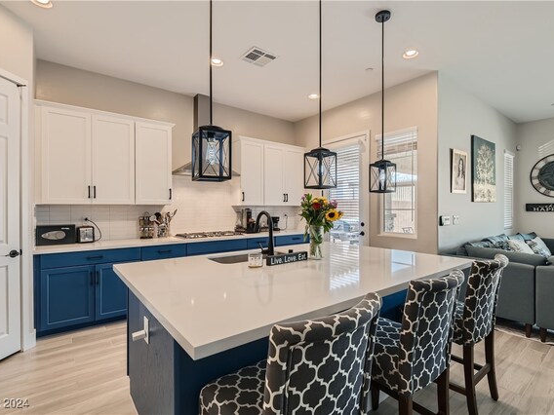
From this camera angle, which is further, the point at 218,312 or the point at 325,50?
the point at 325,50

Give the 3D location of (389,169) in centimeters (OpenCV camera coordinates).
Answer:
(113, -38, 293)

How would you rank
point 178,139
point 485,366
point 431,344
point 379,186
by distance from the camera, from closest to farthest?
1. point 431,344
2. point 485,366
3. point 379,186
4. point 178,139

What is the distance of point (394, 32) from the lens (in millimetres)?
2824

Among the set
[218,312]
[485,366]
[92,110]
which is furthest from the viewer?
[92,110]

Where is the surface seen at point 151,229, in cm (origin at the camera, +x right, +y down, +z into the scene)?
(-168, 29, 403)

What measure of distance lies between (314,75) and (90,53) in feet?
8.43

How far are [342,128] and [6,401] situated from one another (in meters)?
4.78

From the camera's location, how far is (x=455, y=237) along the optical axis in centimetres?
389

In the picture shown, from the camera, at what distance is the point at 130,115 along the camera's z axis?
3992 millimetres

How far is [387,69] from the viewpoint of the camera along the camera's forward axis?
3.56m

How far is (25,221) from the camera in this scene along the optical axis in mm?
2773

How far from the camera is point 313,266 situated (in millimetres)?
2040

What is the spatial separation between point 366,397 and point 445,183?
3314mm

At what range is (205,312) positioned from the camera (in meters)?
1.14

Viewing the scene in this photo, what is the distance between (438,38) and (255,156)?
9.54ft

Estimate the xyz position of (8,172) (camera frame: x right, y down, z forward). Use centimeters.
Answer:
(-233, -30, 265)

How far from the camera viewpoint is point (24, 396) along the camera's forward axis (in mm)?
2124

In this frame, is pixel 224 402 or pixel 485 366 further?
pixel 485 366

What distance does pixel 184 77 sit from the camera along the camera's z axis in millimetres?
3887

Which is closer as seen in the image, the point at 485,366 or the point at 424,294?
the point at 424,294

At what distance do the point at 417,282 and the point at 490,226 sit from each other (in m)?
4.53

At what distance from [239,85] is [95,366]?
3.58 m
